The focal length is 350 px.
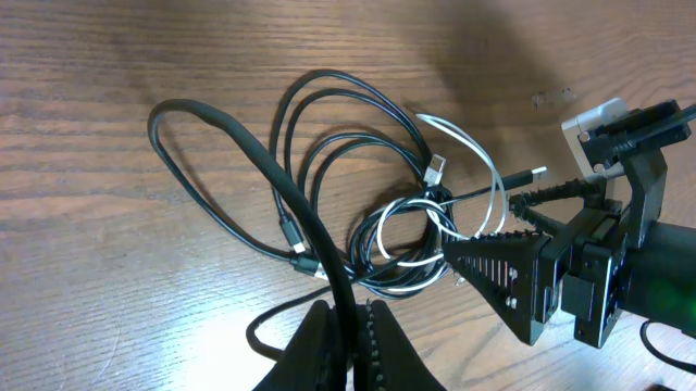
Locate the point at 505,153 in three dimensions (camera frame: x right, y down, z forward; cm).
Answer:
(16.9, -4.6, 38.5)

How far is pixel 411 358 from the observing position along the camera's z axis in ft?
0.21

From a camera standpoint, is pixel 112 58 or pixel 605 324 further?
pixel 112 58

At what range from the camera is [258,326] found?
0.27 meters

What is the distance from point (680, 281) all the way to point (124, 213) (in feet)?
1.06

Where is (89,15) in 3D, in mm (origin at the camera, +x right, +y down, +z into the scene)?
(-170, -117, 227)

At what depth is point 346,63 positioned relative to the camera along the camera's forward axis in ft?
1.00

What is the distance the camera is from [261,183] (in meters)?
0.27

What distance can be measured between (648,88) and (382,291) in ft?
1.71

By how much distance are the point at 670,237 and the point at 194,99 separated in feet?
1.01

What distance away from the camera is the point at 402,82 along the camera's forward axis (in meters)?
0.33

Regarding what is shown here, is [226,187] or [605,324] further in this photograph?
[226,187]

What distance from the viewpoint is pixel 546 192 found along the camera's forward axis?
28.4cm

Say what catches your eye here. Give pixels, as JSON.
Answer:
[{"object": "black cable", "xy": [291, 201]}]

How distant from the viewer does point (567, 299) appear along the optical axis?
19.8cm

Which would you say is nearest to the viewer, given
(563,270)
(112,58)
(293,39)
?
(563,270)

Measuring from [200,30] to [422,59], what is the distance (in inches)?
7.79

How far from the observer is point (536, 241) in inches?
7.76
